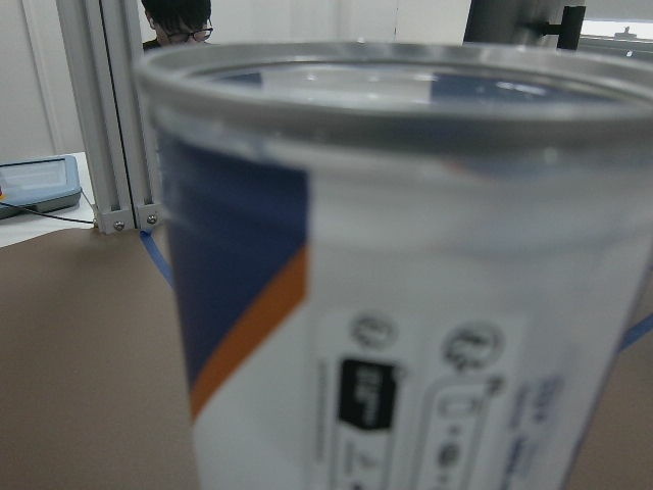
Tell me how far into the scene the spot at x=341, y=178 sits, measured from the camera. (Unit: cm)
Roughly 12.1 centimeters from the viewpoint.
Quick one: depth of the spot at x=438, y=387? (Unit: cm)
Depth: 13.4 centimeters.
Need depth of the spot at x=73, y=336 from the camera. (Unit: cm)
Approximately 34.2 centimeters.
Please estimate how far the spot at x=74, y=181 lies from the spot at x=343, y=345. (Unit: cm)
Roughly 84.9 centimeters.
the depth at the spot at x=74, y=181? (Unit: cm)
Estimated at 83.6 centimeters.
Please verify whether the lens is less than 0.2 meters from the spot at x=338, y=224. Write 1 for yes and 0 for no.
1
